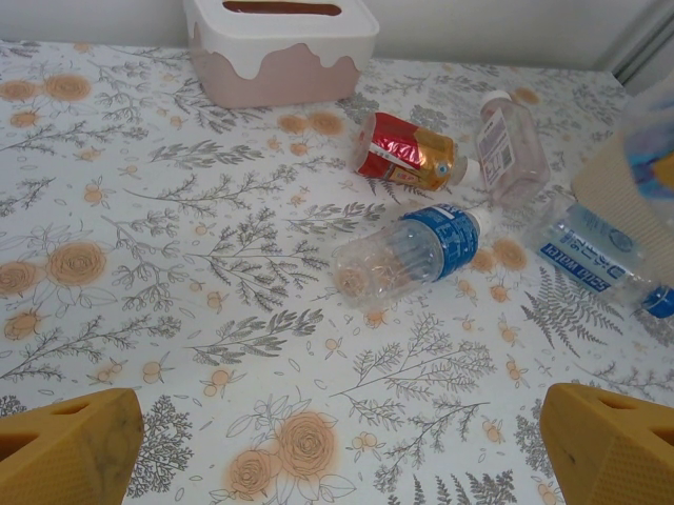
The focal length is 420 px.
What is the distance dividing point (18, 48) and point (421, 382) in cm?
50.7

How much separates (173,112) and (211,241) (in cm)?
16.2

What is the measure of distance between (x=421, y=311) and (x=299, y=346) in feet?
0.392

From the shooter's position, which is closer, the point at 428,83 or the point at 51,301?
the point at 51,301

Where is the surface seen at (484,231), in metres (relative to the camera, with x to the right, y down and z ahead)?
(0.154, -0.021, 0.418)

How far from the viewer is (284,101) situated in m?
0.463

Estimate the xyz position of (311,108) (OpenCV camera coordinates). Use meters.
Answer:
(-0.025, -0.169, 0.486)

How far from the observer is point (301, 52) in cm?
41.6

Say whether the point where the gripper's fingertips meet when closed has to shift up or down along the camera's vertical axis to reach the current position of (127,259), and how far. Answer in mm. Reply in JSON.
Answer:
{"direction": "up", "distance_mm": 30}

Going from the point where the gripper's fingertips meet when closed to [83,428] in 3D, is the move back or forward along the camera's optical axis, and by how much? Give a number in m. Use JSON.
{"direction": "back", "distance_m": 0.019}

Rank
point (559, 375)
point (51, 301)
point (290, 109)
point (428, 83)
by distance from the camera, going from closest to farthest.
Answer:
point (51, 301) → point (559, 375) → point (290, 109) → point (428, 83)

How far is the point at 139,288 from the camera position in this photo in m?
0.321

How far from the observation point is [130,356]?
29.4cm

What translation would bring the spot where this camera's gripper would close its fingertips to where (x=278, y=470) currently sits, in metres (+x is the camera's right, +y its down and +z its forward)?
(-0.039, 0.114, 0.187)

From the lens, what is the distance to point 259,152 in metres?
0.428

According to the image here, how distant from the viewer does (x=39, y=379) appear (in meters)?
0.271

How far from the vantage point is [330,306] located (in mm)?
357

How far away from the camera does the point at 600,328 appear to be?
16.74 inches

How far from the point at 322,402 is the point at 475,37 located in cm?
63.8

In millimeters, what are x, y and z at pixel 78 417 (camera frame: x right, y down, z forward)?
(-47, 30, 76)

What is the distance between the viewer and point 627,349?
0.420 meters

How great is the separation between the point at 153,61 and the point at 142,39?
0.225 ft

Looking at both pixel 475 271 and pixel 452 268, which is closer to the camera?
pixel 452 268

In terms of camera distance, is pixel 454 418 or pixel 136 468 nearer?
pixel 136 468

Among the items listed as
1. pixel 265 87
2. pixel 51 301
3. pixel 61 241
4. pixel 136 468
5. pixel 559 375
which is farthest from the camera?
pixel 265 87

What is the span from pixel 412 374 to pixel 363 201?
180 millimetres

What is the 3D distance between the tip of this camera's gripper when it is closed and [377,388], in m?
0.249
